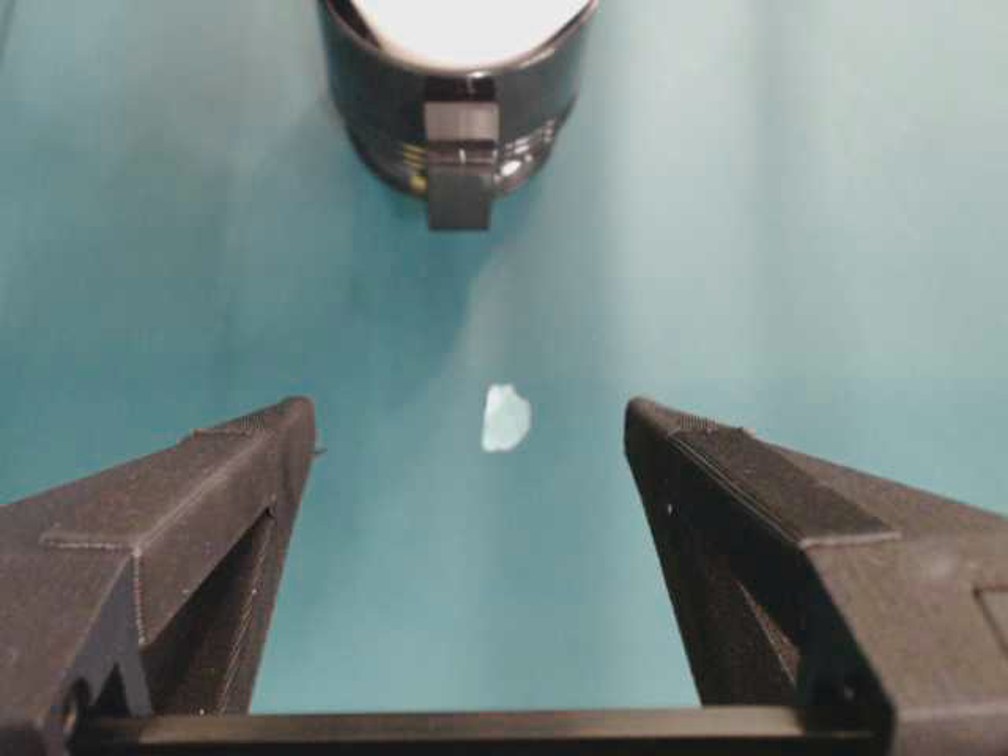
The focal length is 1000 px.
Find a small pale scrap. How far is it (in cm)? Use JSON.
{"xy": [507, 418], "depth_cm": 26.5}
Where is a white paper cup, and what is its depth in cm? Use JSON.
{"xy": [465, 24], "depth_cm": 21.7}
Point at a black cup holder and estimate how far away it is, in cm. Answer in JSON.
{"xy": [455, 111], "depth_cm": 21.8}
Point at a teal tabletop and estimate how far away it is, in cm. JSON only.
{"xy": [821, 235], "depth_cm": 28.7}
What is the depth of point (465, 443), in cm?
26.2
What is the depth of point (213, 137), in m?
0.29
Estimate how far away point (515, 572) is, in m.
0.25
